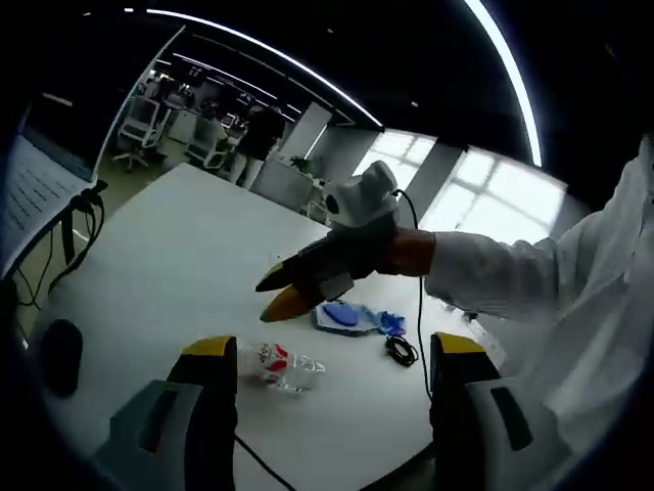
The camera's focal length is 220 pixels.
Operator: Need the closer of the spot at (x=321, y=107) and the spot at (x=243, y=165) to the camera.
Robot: The spot at (x=243, y=165).
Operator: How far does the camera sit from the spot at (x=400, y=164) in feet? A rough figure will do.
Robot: 12 ft.
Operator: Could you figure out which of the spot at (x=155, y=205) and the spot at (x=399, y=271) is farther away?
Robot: The spot at (x=155, y=205).
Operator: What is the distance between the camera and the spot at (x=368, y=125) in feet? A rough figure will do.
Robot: 16 ft.
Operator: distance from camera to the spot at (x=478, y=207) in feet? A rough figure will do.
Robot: 8 ft.
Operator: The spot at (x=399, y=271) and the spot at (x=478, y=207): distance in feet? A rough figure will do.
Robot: 9 ft.
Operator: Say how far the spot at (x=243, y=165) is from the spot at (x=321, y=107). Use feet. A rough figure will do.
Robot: 13 ft.
